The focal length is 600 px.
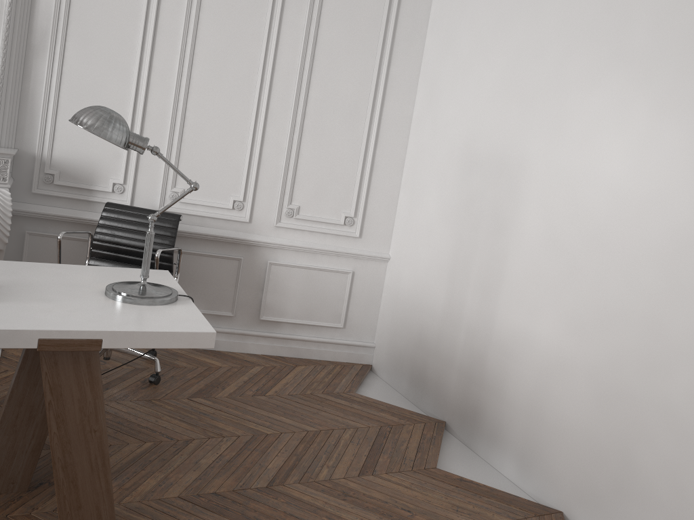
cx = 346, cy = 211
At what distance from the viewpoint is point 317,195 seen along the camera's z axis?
13.3 ft

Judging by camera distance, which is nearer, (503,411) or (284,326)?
(503,411)

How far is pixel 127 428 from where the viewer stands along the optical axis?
280cm

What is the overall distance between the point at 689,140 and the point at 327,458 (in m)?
2.09

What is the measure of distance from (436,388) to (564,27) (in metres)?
2.14

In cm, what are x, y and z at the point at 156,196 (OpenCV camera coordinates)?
(-123, -10, 386)

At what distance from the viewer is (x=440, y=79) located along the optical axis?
388cm

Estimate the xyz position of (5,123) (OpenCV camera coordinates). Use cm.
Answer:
(-205, -53, 359)

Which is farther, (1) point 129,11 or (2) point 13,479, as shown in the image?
(1) point 129,11

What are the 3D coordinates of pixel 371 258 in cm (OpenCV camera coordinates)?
(17, 33, 417)

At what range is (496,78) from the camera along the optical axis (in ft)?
11.1

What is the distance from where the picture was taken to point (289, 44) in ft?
12.8

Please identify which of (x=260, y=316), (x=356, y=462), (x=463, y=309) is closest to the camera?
(x=356, y=462)

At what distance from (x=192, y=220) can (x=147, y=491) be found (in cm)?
191

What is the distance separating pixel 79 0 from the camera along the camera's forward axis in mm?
3650

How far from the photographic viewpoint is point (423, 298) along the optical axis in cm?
379

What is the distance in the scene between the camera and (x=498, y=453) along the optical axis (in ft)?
10.1

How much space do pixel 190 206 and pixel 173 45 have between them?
1.02 m

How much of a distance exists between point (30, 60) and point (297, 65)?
1621 millimetres

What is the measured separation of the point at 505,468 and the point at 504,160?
1.59m

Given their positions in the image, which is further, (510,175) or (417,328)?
(417,328)

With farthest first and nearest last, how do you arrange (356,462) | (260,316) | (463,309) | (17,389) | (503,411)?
(260,316)
(463,309)
(503,411)
(356,462)
(17,389)

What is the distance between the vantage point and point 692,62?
2.37 metres
